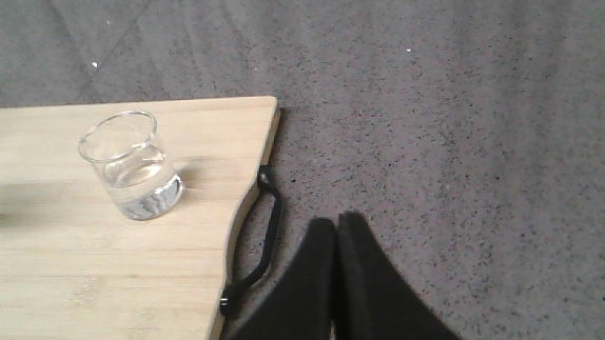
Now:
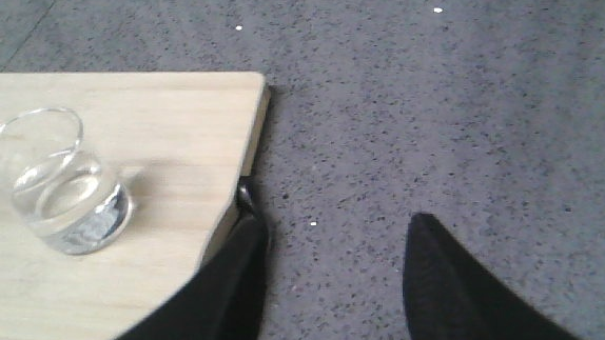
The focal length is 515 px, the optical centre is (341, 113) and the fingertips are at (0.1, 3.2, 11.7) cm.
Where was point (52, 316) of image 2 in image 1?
[128, 259]
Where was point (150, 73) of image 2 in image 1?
[189, 100]
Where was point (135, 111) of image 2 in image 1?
[180, 126]
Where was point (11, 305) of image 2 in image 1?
[97, 254]
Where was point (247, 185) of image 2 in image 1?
[265, 173]
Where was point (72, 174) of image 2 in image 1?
[141, 163]
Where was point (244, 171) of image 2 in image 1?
[263, 161]
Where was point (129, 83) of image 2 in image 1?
[173, 108]
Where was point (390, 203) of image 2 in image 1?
[370, 181]
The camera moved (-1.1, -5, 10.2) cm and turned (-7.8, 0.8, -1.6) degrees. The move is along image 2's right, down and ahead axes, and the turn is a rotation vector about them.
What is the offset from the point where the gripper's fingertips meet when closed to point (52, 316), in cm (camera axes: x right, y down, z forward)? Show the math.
Match in image 1: (128, 259)
Lens distortion: small
With the camera's turn undone = (128, 259) rotated by (7.8, -0.8, 1.6) degrees = (123, 180)
Parallax in y = 180 - 316 = -136 px
Pixels from centre = 180 - 113 = 67 px
Depth = (focal length * move down - pixels from centre * move ahead) / parallax = (515 * (-5) - 67 * 10.2) / (-136) = (-2575 - 683.4) / (-136) = -3258.4 / (-136) = 24.0 cm
Right of the camera ≈ -13.3 cm
Down from the camera ≈ 9.4 cm
Offset = (right, down, depth) - fingertips = (-13.3, 9.4, 24.0) - (0.1, 3.2, 11.7) = (-13.4, 6.2, 12.3) cm
Would the fingertips close on that exact spot? no
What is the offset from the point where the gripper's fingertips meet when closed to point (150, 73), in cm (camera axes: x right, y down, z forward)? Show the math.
Match in image 1: (189, 100)
Lens distortion: small
With the camera's turn undone = (189, 100) rotated by (7.8, -0.8, 1.6) degrees = (180, 25)
Parallax in y = 25 - 73 = -48 px
Pixels from centre = 25 - 113 = -88 px
Depth = (focal length * move down - pixels from centre * move ahead) / parallax = (515 * (-5) - (-88) * 10.2) / (-48) = (-2575 - (-897.6)) / (-48) = -1677.4 / (-48) = 34.9 cm
Right of the camera = (x - centre x) * depth / focal length = (150 - 341) * 34.9 / 515 = -12.9 cm
Down from the camera = (y - centre y) * depth / focal length = (73 - 113) * 34.9 / 515 = -2.7 cm
Offset = (right, down, depth) - fingertips = (-12.9, -2.7, 34.9) - (0.1, 3.2, 11.7) = (-13.0, -5.9, 23.2) cm
Would the fingertips close on that exact spot? no
